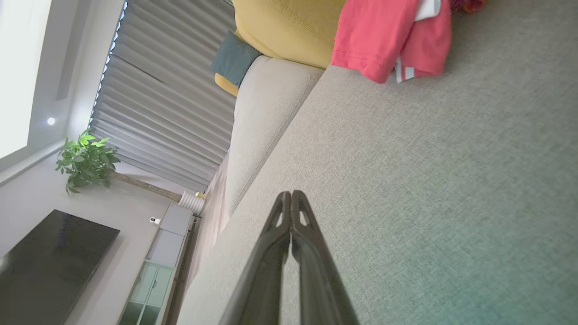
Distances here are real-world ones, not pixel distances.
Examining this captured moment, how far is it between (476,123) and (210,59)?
3837 mm

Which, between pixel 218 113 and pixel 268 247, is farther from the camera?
pixel 218 113

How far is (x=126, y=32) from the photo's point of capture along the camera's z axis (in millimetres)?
2909

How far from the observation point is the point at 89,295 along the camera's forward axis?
197.3 cm

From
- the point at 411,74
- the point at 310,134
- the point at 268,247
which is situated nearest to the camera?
the point at 268,247

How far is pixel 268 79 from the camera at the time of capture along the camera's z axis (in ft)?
3.21

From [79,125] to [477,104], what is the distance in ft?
14.96

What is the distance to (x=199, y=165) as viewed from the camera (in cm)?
405.7

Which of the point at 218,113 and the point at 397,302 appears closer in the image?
the point at 397,302

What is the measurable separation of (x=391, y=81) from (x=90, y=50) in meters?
4.13

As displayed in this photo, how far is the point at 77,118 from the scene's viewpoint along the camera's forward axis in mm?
3170

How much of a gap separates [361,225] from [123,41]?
4.12 meters

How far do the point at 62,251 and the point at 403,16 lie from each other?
312.2 centimetres

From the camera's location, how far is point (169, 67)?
3.23 m

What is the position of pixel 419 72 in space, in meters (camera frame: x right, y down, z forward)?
(0.104, -0.087, 0.176)

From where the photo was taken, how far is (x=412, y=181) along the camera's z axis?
6.02 inches

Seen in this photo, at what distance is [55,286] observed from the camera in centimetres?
182.9

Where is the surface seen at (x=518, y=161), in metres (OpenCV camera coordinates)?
(0.118, -0.010, 0.110)

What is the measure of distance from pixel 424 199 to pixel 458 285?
0.170 feet

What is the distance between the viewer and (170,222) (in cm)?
295.8

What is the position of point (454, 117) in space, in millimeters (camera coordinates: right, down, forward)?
(109, -42, 145)

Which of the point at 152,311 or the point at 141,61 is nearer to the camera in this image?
the point at 152,311

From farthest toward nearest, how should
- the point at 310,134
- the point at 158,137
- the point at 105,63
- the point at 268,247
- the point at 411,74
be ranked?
1. the point at 158,137
2. the point at 105,63
3. the point at 310,134
4. the point at 411,74
5. the point at 268,247
